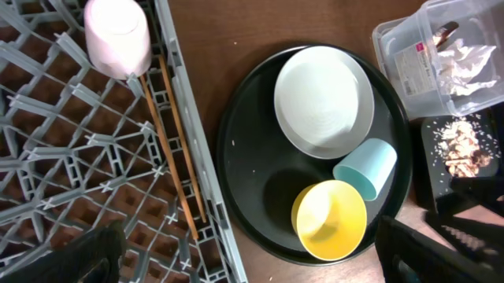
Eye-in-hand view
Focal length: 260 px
required jaw opening for the blue cup @ (x=363, y=170) = 2.5 in.
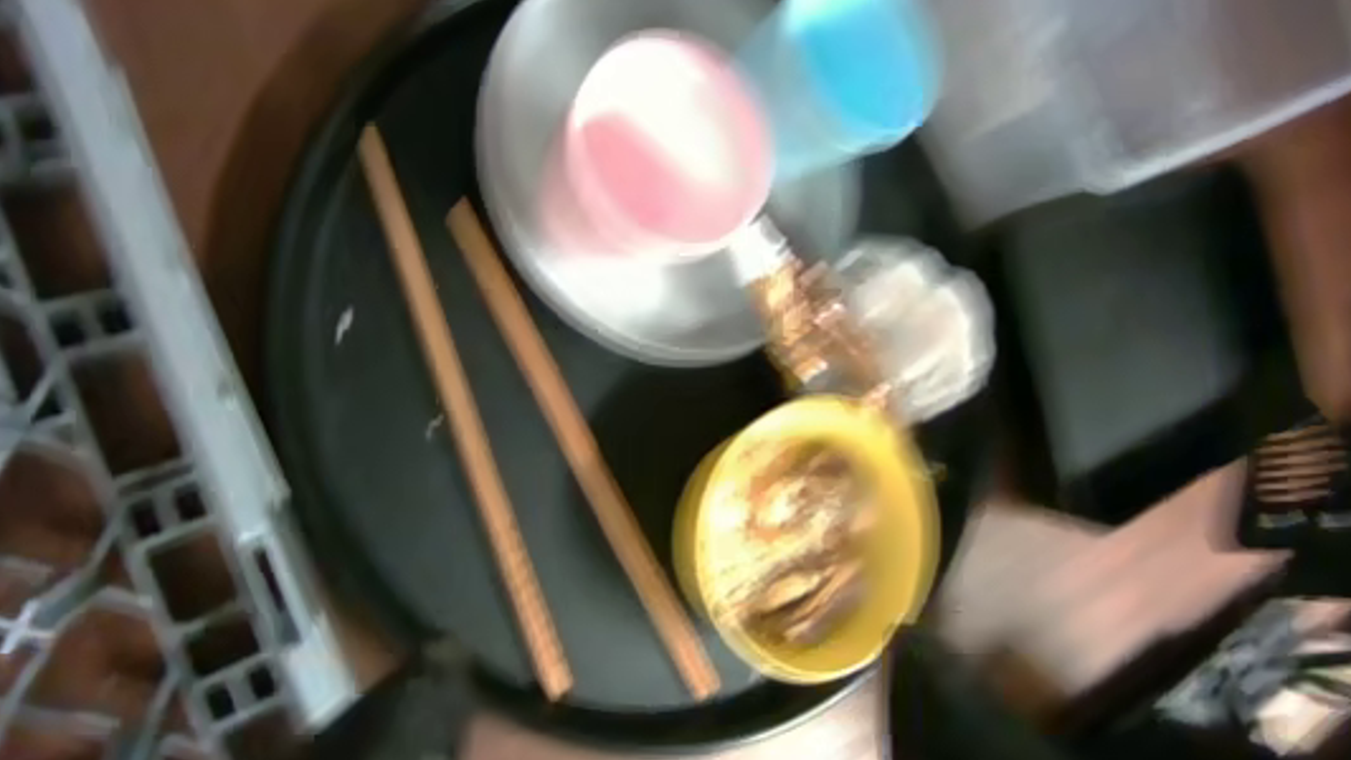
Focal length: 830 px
required jaw opening for the pink cup @ (x=660, y=176) = 3.1 in.
